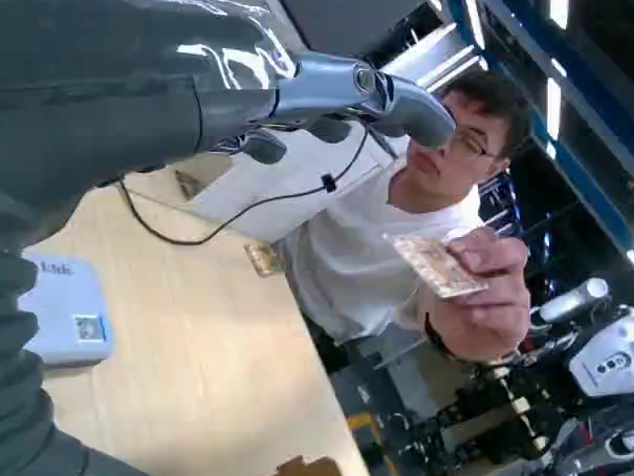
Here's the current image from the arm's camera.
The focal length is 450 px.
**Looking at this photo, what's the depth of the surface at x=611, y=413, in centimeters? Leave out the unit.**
195.0

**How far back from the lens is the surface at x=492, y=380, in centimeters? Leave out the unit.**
213.9

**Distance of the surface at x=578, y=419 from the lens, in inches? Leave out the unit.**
78.9

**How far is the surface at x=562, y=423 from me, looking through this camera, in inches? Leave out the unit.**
78.3

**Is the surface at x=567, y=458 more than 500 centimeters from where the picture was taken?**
No.

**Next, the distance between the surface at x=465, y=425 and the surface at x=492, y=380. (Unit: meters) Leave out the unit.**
0.257

